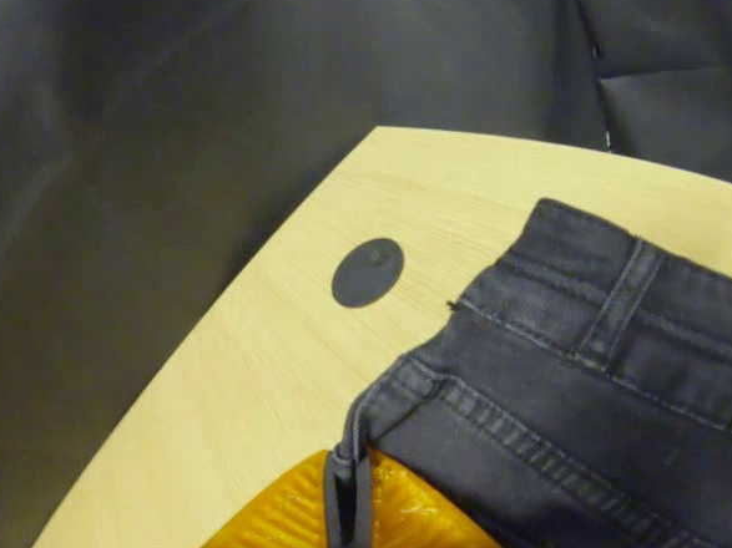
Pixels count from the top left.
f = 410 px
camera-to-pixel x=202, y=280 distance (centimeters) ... 35.3
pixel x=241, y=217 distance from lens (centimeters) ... 34.9
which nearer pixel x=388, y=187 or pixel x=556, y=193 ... pixel x=556, y=193
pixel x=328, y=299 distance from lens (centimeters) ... 27.3
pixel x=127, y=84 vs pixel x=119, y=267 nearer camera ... pixel x=127, y=84
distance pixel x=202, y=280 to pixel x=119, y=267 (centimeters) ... 8.5
